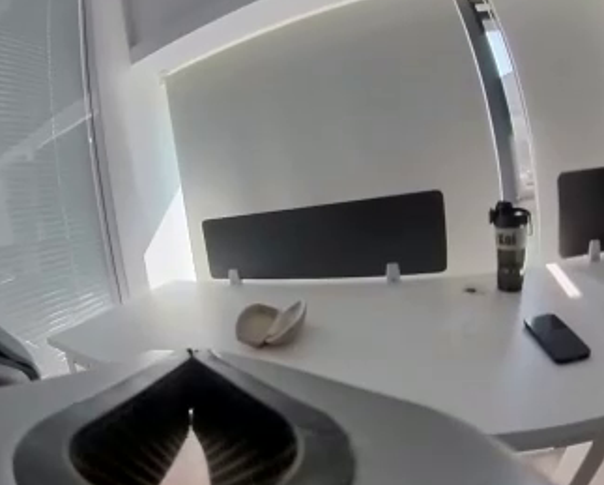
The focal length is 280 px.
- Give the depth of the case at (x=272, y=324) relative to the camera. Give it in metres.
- 0.68 m
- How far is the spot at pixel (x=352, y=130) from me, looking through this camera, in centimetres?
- 103 cm
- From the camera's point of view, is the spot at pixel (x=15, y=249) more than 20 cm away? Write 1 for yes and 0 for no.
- 1
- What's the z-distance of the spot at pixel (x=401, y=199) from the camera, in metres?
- 0.86 m
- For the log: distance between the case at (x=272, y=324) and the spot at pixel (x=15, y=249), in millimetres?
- 749 mm
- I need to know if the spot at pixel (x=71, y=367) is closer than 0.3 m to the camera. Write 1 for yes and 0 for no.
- 0
